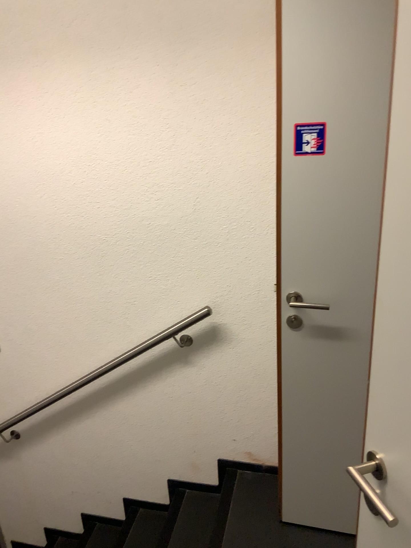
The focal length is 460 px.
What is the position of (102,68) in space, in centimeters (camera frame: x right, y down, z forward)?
(-37, -73, 166)

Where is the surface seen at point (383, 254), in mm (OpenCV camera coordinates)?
(280, -21, 713)

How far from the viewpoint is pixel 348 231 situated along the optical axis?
139cm

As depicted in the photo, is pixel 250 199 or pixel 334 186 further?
pixel 250 199

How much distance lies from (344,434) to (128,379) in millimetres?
1001

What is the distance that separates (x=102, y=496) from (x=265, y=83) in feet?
7.24

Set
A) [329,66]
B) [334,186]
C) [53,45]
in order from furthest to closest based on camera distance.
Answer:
1. [53,45]
2. [334,186]
3. [329,66]

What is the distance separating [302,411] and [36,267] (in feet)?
4.21

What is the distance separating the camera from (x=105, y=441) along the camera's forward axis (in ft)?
7.59

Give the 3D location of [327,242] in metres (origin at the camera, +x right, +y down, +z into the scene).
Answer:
(0.38, -0.08, 1.42)

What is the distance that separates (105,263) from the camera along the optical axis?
76.7 inches

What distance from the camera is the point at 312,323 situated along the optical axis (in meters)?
1.52

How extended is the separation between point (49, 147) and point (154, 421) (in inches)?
52.5

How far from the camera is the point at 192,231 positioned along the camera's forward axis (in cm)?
181

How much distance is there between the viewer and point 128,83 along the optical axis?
1660 millimetres

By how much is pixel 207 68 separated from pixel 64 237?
909mm

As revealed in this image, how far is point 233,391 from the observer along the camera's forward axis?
2025 mm

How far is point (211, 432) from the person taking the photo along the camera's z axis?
213cm

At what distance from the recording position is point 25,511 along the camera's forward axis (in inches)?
104

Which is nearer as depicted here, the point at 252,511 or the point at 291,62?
the point at 291,62

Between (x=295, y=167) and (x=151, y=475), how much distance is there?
1748 mm

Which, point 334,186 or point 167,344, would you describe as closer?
point 334,186

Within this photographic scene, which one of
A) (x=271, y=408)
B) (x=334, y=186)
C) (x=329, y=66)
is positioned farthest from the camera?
(x=271, y=408)
